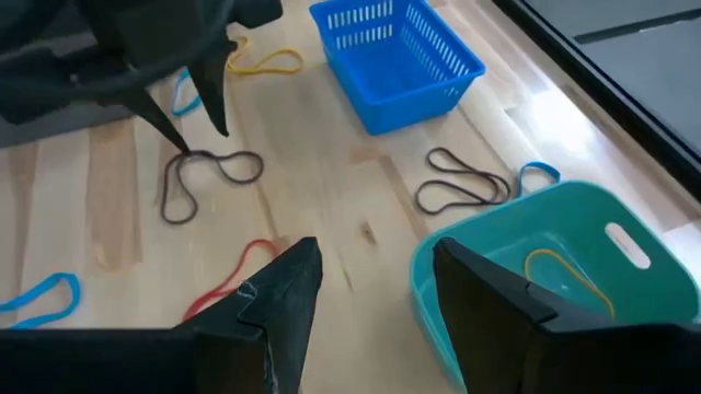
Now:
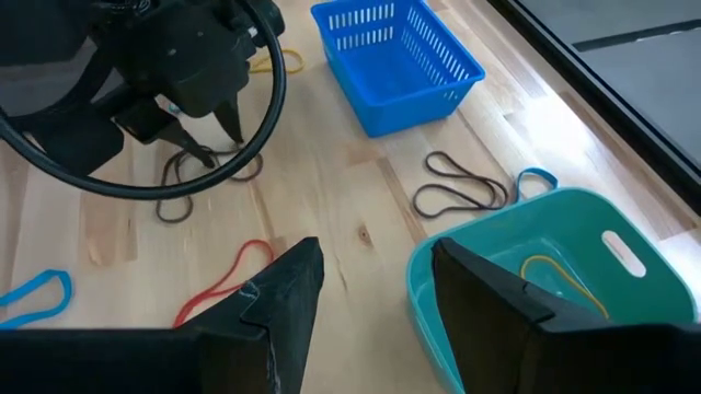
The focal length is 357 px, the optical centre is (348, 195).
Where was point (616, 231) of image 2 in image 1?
[619, 223]
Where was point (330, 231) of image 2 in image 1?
[333, 229]
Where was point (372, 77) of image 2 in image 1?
[373, 75]
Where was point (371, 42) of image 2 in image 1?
[371, 40]
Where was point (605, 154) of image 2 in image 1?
[607, 147]
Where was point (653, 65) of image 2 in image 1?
[656, 55]
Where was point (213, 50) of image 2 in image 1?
moved
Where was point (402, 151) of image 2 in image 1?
[403, 148]
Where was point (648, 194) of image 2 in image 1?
[652, 185]
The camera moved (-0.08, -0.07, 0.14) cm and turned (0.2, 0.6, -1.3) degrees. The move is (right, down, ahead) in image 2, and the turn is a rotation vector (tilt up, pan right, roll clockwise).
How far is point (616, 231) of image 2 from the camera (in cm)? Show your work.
In image 1: (619, 223)
Lens distortion: small
With the camera's turn undone = (619, 223) rotated by (-0.2, -0.6, 1.3) degrees = (613, 230)
Shift in x = 613 - 616 = -3 px, too small to triangulate
Depth ≈ 23.4 cm
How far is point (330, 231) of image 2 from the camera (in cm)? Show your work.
In image 1: (333, 229)
Lens distortion: small
With the camera's turn undone = (333, 229) rotated by (-0.2, -0.6, 1.3) degrees = (328, 230)
Shift in x = 328 - 330 = -2 px, too small to triangulate
Depth ≈ 28.5 cm
